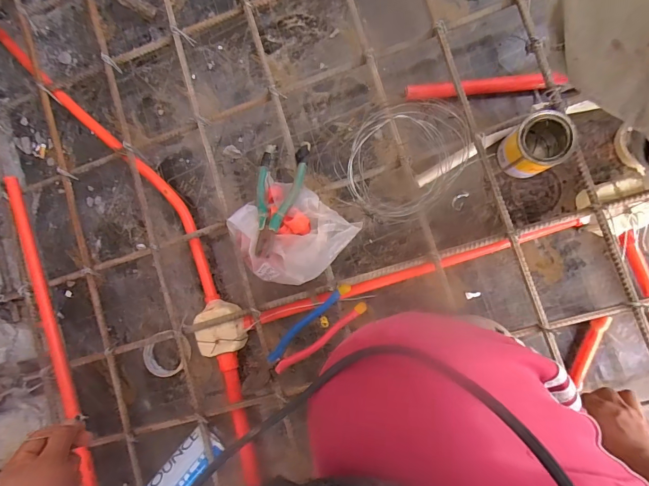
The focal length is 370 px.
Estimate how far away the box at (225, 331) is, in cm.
70.3
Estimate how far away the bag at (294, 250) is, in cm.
64.2
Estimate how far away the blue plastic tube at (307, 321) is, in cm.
62.5
